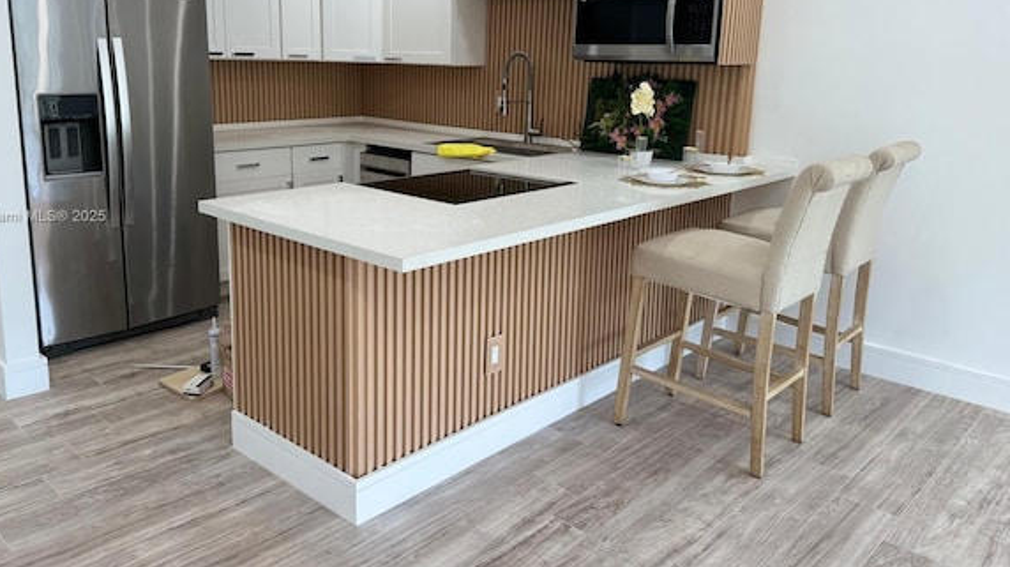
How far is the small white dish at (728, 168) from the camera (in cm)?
352.2
